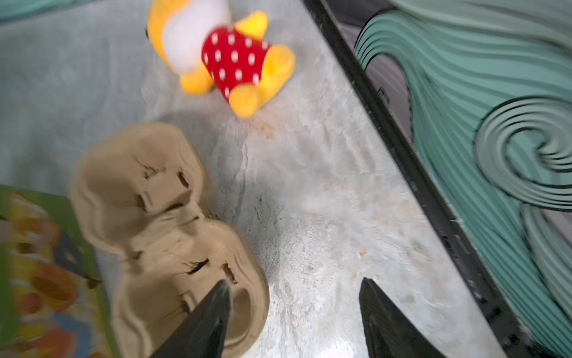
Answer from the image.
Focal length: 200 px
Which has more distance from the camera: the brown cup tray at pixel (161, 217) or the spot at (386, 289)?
spot at (386, 289)
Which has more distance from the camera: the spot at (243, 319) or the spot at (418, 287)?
spot at (418, 287)
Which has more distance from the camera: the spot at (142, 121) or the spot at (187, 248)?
spot at (142, 121)
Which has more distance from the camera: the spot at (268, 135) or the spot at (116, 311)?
spot at (268, 135)
